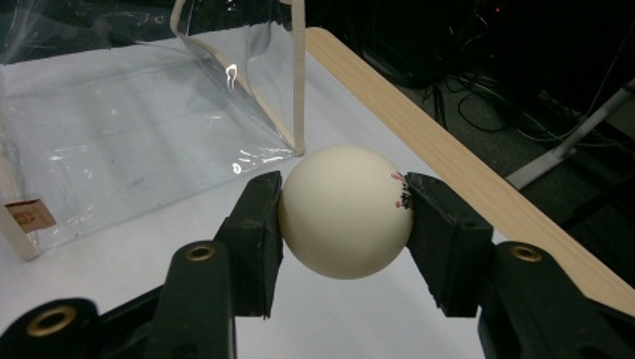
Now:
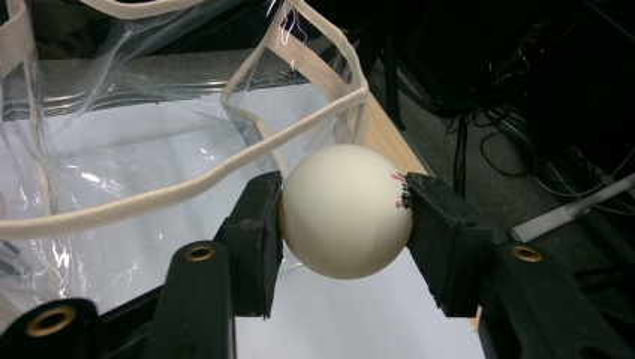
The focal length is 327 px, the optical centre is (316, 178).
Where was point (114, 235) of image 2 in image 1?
[77, 157]
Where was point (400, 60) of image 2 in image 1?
[364, 44]
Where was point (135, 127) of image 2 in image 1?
[91, 70]
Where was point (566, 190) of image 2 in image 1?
[548, 136]
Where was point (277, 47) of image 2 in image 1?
out of view
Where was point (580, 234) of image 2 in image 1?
[571, 174]
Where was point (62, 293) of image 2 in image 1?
hidden
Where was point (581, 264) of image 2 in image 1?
[579, 201]
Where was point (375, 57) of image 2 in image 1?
hidden
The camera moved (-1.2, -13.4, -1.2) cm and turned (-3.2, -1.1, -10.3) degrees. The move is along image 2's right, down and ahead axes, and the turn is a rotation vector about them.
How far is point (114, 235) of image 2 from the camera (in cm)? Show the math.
Match in image 1: (77, 157)
Lens distortion: small
Without the rotation = (77, 157) rotated by (3.2, 1.1, 10.3) degrees = (94, 97)
Parallax in y = 97 - 235 = -138 px
Pixels from centre = 97 - 178 = -81 px
Depth = (focal length * move down - pixels from centre * move ahead) / parallax = (327 * (-13.4) - (-81) * (-1.2)) / (-138) = (-4381.8 - 97.2) / (-138) = -4479 / (-138) = 32.5 cm
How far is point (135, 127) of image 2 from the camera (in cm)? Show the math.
Match in image 1: (91, 70)
Lens distortion: small
Without the rotation = (91, 70) rotated by (3.2, 1.1, 10.3) degrees = (120, 12)
Parallax in y = 12 - 127 = -115 px
Pixels from centre = 12 - 178 = -166 px
Depth = (focal length * move down - pixels from centre * move ahead) / parallax = (327 * (-13.4) - (-166) * (-1.2)) / (-115) = (-4381.8 - 199.2) / (-115) = -4581 / (-115) = 39.8 cm
